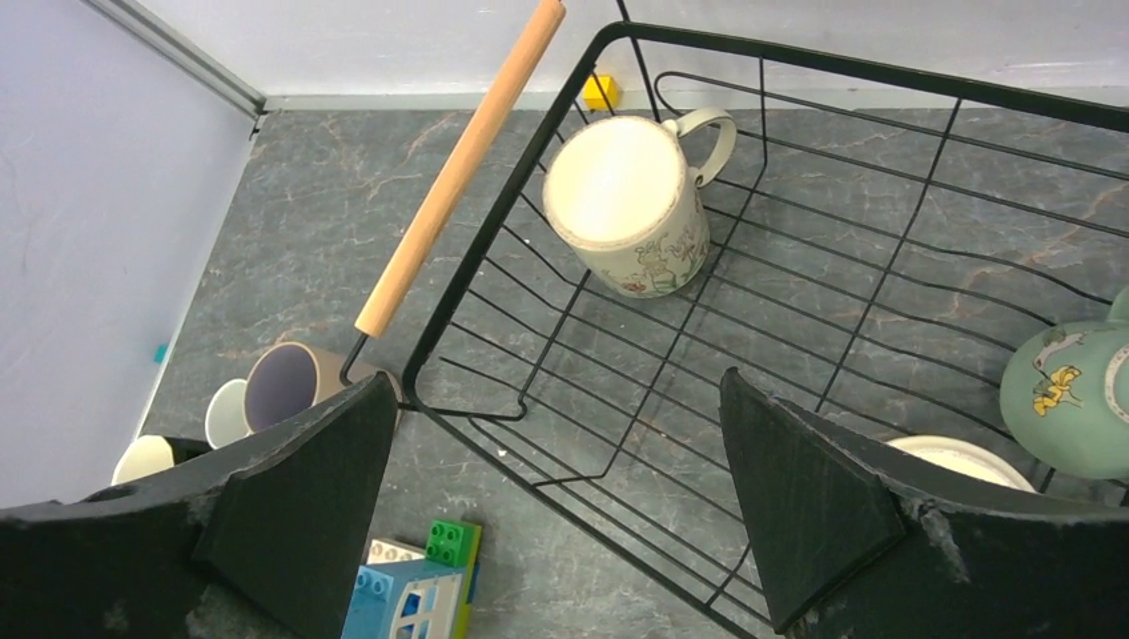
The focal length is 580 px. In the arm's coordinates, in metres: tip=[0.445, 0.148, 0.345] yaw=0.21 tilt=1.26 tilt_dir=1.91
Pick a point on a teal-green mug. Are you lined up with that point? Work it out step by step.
Teal-green mug: pixel (1064, 386)
Spot straight below the gripper: (718, 478)
Gap right in the image ≈ 0.199 m
Gap up in the image ≈ 0.038 m
Image right, in the arm's axes = (cos(yaw), sin(yaw)) = (cos(0.21), sin(0.21)) = (0.978, 0.208)
Image up, in the arm's axes = (-sin(yaw), cos(yaw)) = (-0.208, 0.978)
Move = gap right * image right + gap up * image up = 0.199 * (0.978, 0.208) + 0.038 * (-0.208, 0.978) = (0.187, 0.079) m
Target = tip + move = (0.445, 0.148) + (0.187, 0.079) = (0.632, 0.227) m
Distance to move = sqrt(0.187^2 + 0.079^2) = 0.203 m
Lined up (within 0.02 m)? 0.203 >= 0.02, so no
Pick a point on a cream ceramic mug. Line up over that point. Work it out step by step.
Cream ceramic mug: pixel (625, 213)
Spot straight below the gripper: (718, 478)
Gap right in the image ≈ -0.028 m
Gap up in the image ≈ 0.160 m
Image right, in the arm's axes = (cos(yaw), sin(yaw)) = (cos(0.21), sin(0.21)) = (0.978, 0.208)
Image up, in the arm's axes = (-sin(yaw), cos(yaw)) = (-0.208, 0.978)
Move = gap right * image right + gap up * image up = -0.028 * (0.978, 0.208) + 0.160 * (-0.208, 0.978) = (-0.061, 0.151) m
Target = tip + move = (0.445, 0.148) + (-0.061, 0.151) = (0.384, 0.299) m
Distance to move = sqrt((-0.061)^2 + 0.151^2) = 0.163 m
Already lined up (within 0.02 m)? 0.163 >= 0.02, so no
